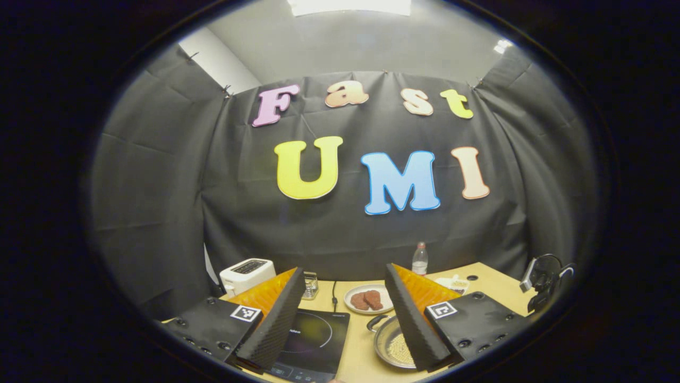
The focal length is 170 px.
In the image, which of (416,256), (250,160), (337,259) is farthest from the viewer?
(250,160)

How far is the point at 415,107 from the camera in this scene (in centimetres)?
83.2

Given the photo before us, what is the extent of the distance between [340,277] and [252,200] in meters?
0.655

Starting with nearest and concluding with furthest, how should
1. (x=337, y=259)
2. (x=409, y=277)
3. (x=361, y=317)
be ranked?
(x=409, y=277), (x=361, y=317), (x=337, y=259)

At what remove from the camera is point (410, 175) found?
0.790 m

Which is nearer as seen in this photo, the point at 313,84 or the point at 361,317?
the point at 361,317

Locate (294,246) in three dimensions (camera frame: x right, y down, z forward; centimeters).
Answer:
(-22.8, 29.3, 80.1)

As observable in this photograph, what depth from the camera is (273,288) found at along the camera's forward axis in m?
0.101

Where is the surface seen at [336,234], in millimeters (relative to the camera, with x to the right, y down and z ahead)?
(-18, 217, 793)

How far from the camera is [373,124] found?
840 mm

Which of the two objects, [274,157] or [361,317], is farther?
[274,157]

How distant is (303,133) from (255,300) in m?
0.927

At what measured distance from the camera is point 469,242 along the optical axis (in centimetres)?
67.4

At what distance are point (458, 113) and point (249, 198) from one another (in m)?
1.441

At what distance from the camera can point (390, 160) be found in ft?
2.649

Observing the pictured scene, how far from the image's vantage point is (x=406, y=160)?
2.641 feet

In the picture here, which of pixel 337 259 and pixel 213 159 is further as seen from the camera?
pixel 213 159

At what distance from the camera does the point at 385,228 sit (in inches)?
30.43

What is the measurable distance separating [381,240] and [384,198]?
23.0 centimetres

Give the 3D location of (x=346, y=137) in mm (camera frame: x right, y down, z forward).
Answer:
(36, -342, 846)

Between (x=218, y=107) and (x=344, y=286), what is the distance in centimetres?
163.6

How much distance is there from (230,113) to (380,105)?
106.8 centimetres

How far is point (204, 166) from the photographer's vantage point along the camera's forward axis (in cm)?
86.4
